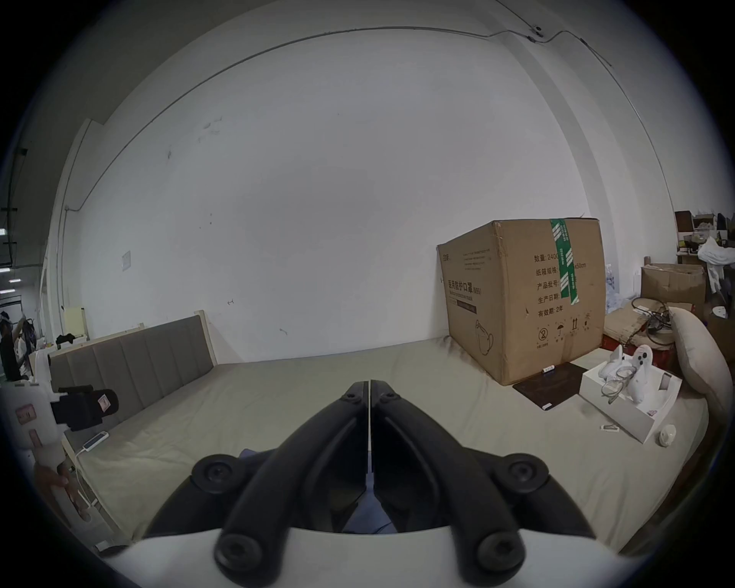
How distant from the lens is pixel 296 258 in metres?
1.153

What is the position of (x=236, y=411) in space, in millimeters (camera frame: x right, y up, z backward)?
(-474, -424, -618)

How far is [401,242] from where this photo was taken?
1.129 m

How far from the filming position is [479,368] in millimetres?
701

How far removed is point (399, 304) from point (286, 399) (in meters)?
0.731

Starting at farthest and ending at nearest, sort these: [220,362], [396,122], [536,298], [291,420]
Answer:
1. [220,362]
2. [396,122]
3. [291,420]
4. [536,298]

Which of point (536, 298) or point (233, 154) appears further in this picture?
point (233, 154)

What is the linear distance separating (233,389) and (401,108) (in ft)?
6.036

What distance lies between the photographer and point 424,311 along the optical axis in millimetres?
1156

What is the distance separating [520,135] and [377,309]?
5.270 ft

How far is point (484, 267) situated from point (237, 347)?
1406 millimetres

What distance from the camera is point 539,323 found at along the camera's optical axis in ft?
1.715

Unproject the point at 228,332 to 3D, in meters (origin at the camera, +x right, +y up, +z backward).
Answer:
(-0.898, -0.248, -1.204)

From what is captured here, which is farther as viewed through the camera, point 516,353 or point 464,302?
point 464,302

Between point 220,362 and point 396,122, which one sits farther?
point 220,362

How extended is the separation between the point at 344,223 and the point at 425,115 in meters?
0.911

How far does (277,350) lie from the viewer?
47.27 inches

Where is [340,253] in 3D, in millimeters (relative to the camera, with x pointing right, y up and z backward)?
(-144, 221, -1144)

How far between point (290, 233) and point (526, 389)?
1.278 meters

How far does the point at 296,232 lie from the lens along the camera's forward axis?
3.741ft

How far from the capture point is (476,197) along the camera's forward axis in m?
1.086

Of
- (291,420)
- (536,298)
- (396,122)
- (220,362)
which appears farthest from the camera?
(220,362)

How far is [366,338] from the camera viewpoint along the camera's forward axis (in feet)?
3.861
